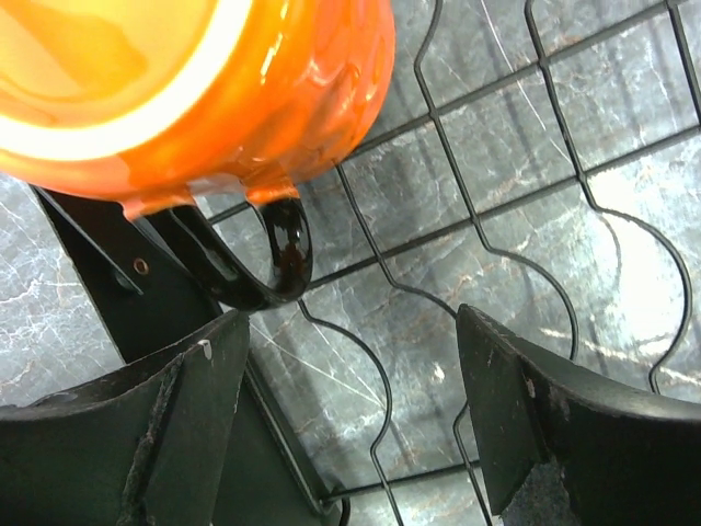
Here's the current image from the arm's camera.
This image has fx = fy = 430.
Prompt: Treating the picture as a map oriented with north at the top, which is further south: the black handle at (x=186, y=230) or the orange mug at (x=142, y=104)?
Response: the black handle

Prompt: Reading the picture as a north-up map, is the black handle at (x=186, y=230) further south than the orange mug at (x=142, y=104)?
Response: yes

